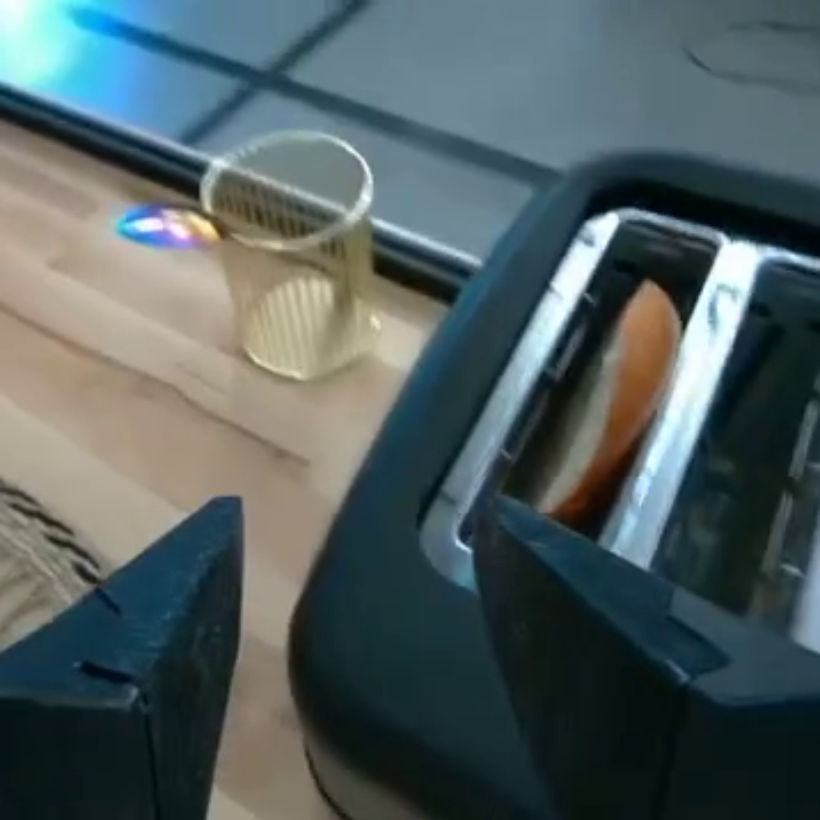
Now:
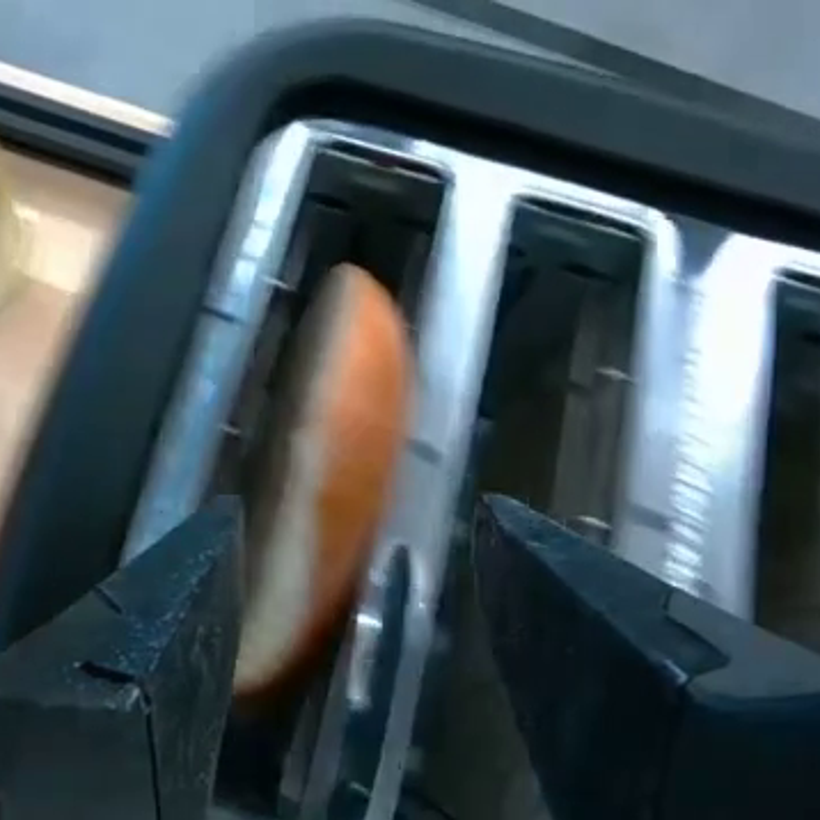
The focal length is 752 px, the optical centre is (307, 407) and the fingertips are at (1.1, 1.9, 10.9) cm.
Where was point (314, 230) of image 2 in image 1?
[604, 290]
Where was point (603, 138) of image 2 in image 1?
out of view
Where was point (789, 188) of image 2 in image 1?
out of view
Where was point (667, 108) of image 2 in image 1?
out of view
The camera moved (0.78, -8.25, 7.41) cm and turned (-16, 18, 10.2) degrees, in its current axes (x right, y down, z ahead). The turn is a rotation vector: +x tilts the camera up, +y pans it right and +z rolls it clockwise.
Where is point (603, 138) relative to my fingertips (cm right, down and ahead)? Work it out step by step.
In image 1: out of view, so can't triangulate
Depth by eye: about 15.4 cm
Right of the camera = (x - centre x) * depth / focal length = (603 - 307) * 15.4 / 752 = 6.1 cm
Down from the camera = (y - centre y) * depth / focal length = (138 - 407) * 15.4 / 752 = -5.5 cm
Offset = (right, down, depth) - fingertips = (6.1, -5.5, 15.4) - (1.1, 1.9, 10.9) = (5.0, -7.4, 4.5) cm
Between the fingers? no
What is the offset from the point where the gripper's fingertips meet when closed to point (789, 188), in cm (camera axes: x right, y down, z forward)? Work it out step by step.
In image 1: out of view, so can't triangulate
Depth by eye: about 15.5 cm
Right of the camera: about 10.1 cm
Down from the camera: about -4.6 cm
Offset = (right, down, depth) - fingertips = (10.1, -4.6, 15.5) - (1.1, 1.9, 10.9) = (9.0, -6.5, 4.6) cm
Between the fingers? no
